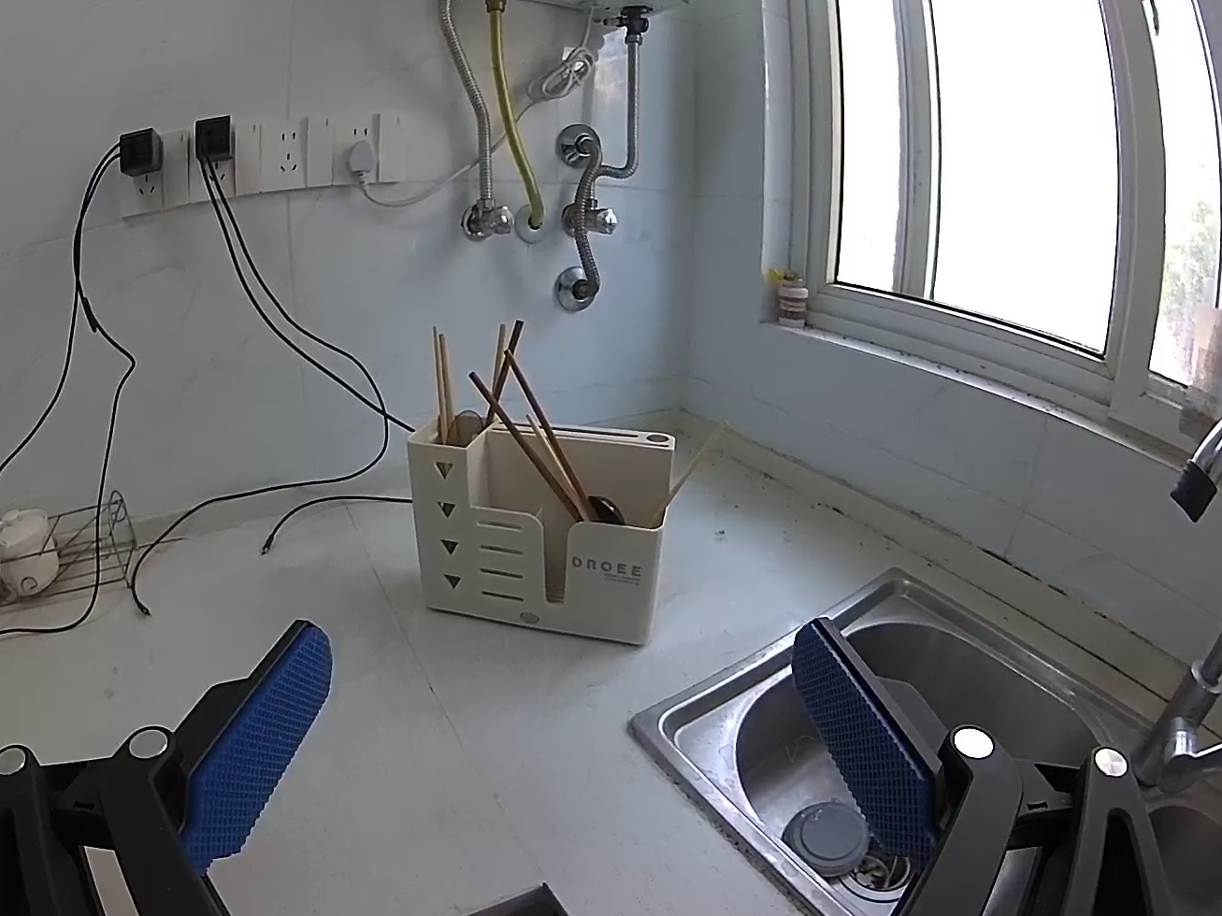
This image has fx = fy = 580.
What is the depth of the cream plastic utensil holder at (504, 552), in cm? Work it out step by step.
True span ≈ 20.8 cm
Edge pixels: (414, 512), (661, 540)
Span in pixels = √((661 − 414)² + (540 − 512)²) = 249 px
Depth = focal length × true span ÷ span in pixels = 580 × 20.8 ÷ 249 = 48.4 cm
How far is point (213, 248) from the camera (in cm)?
53.6
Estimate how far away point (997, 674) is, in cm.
42.5
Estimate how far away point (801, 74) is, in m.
0.647
